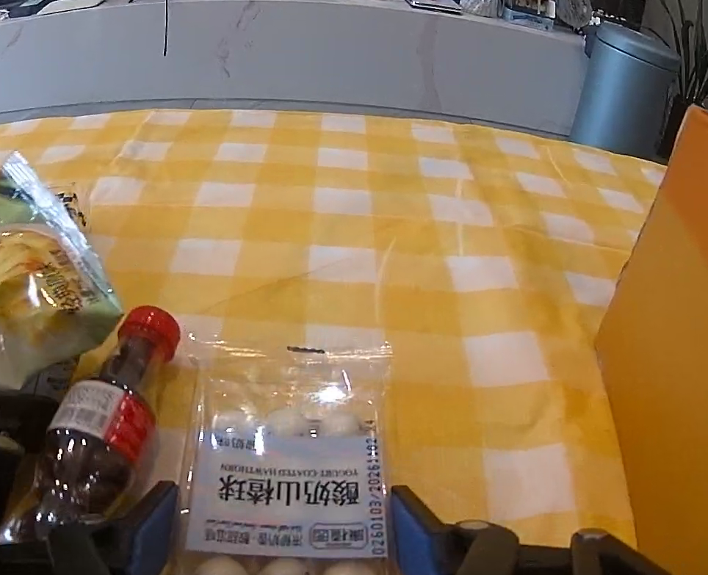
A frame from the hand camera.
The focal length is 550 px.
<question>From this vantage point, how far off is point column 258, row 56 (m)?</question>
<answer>1.407</answer>
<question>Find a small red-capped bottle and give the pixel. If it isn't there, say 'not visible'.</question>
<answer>column 109, row 424</answer>
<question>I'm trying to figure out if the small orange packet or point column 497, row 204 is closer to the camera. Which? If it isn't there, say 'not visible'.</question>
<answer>not visible</answer>
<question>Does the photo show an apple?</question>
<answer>no</answer>
